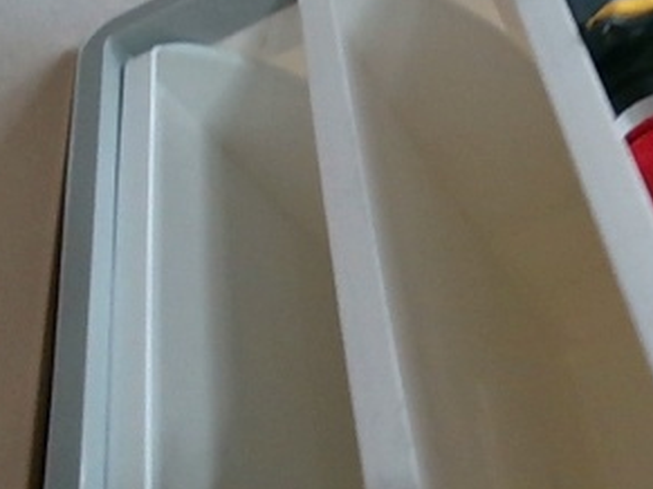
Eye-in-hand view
Q1. What's the depth of the white drawer lip at [393, 463] in this frame?
A1. 19.4 centimeters

Q2. How much distance lies between the spot at pixel [261, 377] and the white drawer lip at [393, 463], point to point?
A2. 10.9 centimeters

Q3. Distance from camera to the spot at pixel [261, 377] minus distance to the spot at pixel [631, 227]: what is it?
A3. 11.8 centimeters

Q4. Checking: how far is the spot at pixel [488, 404] from my camera right now?
A4. 27.3 centimeters

Q5. What's the camera depth reading for the spot at pixel [265, 14]?
A5. 31.0 centimeters

